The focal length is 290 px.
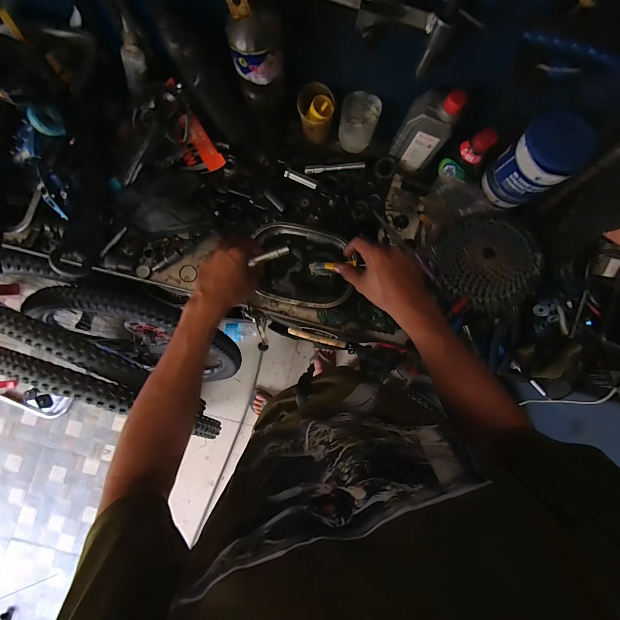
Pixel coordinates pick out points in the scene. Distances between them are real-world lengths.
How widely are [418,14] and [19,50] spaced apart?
0.510 meters

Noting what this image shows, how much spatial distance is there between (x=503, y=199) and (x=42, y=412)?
6.119 feet

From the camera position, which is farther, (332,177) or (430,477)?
(332,177)

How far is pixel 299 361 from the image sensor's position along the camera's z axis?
141.7 centimetres

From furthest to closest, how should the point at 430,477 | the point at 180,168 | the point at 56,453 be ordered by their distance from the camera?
the point at 56,453 > the point at 180,168 > the point at 430,477

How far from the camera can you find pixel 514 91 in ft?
1.409

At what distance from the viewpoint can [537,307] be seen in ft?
1.758

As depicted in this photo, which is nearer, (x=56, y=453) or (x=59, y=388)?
(x=59, y=388)

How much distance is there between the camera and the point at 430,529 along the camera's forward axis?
0.192m

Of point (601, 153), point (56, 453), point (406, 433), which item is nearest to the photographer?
point (406, 433)

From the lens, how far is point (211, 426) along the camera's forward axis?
0.955 metres

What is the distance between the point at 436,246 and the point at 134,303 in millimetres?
762

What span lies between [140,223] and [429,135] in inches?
22.03

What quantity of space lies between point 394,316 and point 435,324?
52mm

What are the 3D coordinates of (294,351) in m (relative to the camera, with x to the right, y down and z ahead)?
(-0.078, 0.200, 1.407)

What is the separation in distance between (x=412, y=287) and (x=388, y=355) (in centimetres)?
65.3

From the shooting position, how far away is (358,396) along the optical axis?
17.25 inches

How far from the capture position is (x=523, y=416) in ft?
1.210

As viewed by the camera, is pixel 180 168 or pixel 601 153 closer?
pixel 601 153

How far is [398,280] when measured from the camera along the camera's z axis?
1.281 feet

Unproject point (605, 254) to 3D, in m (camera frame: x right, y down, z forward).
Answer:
(0.572, -0.108, 0.560)

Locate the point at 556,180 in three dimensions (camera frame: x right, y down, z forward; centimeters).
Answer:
(38.7, -20.4, 45.5)

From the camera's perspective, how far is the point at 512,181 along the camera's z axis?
497 mm
